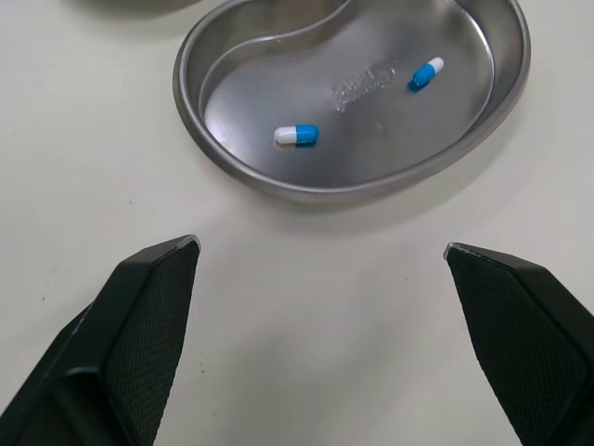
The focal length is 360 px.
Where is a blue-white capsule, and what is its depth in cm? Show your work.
Location: (298, 134)
Endpoints: (274, 134), (318, 134)
Size in the image = 318 - 274 = 44 px
Physical size ≈ 2.1 cm
Depth = focal length * physical size / size in the image = 360 * 2.1 / 44 = 17.2 cm
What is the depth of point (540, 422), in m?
0.064
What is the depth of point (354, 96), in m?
0.182
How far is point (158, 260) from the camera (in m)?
0.075
